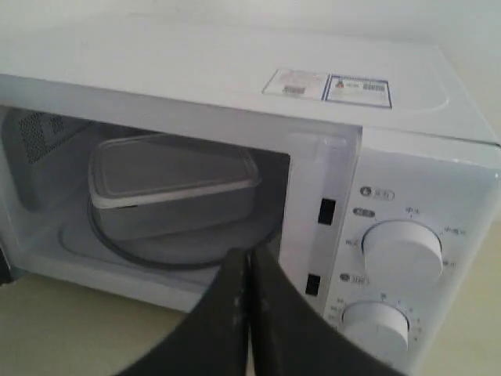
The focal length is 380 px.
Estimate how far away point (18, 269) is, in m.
0.43
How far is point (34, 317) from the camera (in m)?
0.40
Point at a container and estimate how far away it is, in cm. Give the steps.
Pixel: (159, 184)
Endpoints: (90, 194), (257, 170)
Span in pixels = sqrt((257 - 90)**2 + (194 - 170)**2) = 169 px
Physical span ~ 18.5 cm
Depth = focal length * physical span / span in pixels = 380 * 18.5 / 169 = 41.6 cm
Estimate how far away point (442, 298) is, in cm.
26.0
